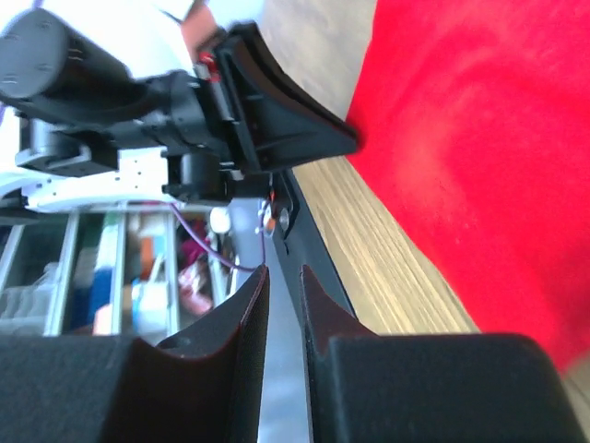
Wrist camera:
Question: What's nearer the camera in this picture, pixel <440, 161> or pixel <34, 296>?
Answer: pixel <440, 161>

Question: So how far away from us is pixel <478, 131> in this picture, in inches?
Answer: 7.5 inches

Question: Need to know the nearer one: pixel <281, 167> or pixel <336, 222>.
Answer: pixel <281, 167>

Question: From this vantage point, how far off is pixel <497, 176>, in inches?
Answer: 7.2 inches

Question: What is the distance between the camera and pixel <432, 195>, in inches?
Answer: 8.8 inches

